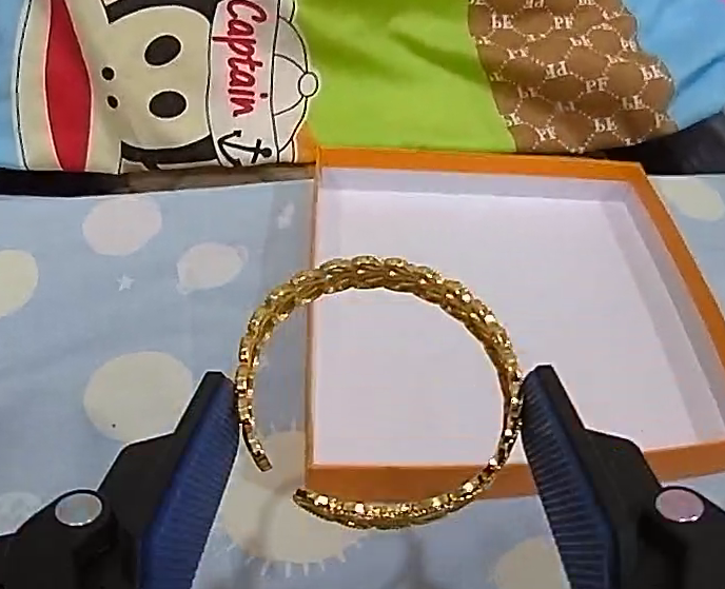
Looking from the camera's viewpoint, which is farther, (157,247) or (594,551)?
(157,247)

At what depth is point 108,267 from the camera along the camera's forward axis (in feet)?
1.08

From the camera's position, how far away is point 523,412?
0.393 ft

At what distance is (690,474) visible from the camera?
0.854 feet

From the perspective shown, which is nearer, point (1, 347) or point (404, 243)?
point (1, 347)

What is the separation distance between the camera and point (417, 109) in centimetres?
46.0

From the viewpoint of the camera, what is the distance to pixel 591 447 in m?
0.09

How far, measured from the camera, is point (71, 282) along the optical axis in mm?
319

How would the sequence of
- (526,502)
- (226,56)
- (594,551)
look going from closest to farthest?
(594,551), (526,502), (226,56)

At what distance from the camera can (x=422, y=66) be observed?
1.520 ft

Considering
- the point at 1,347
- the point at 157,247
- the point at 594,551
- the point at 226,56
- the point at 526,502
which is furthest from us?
the point at 226,56

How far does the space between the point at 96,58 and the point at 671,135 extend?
44.1cm

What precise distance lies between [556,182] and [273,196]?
175mm

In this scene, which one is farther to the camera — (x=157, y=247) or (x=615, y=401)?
(x=157, y=247)

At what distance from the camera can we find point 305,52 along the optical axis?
0.44 meters

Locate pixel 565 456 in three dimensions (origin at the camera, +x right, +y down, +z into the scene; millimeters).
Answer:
(30, 25, 92)

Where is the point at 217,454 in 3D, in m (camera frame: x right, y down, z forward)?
(-0.025, 0.028, 0.109)

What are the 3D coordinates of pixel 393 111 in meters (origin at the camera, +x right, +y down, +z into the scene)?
(0.022, -0.132, 0.456)

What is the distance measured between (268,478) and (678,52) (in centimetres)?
44.2

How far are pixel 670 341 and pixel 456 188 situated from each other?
158 millimetres

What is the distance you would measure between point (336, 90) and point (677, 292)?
27.2 centimetres

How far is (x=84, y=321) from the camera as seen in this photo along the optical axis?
0.991 feet
